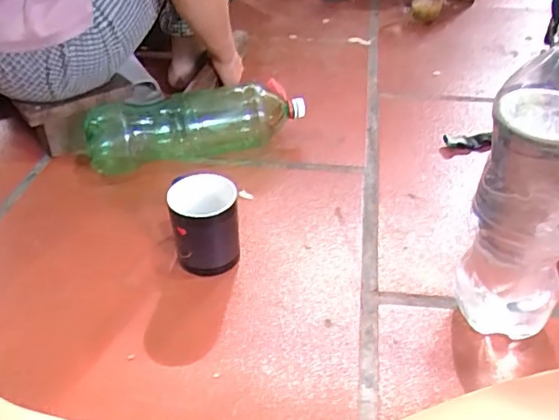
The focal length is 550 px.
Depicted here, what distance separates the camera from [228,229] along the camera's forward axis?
63.0cm

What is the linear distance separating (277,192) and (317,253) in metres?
0.148

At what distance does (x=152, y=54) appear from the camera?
49.82 inches

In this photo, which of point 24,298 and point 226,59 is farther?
point 226,59

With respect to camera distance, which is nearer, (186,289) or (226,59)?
(186,289)

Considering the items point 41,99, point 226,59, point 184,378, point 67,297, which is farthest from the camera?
point 226,59

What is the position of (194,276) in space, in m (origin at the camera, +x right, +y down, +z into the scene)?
(-0.104, 0.081, 0.671)

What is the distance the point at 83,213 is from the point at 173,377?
328 millimetres

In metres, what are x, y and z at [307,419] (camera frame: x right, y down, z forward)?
(0.026, 0.199, 0.522)

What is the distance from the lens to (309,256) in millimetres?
709

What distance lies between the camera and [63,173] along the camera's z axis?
0.866 meters

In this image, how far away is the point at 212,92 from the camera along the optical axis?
0.887 meters

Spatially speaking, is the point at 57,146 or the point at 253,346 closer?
the point at 253,346

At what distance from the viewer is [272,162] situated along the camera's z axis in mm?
909

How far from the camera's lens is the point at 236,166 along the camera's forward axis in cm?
89.3

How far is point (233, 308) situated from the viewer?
63.0 cm

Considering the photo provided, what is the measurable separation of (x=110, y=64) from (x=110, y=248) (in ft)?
1.054

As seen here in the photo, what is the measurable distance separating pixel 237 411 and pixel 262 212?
31.8 centimetres

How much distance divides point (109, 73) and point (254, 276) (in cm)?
43.4

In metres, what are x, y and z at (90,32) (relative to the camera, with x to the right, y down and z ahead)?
(-0.265, -0.250, 0.774)

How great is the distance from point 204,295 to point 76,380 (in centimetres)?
16.4

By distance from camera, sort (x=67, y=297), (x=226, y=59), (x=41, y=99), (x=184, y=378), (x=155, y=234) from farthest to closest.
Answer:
(x=226, y=59) > (x=41, y=99) > (x=155, y=234) > (x=67, y=297) > (x=184, y=378)

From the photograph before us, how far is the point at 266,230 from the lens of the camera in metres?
0.748
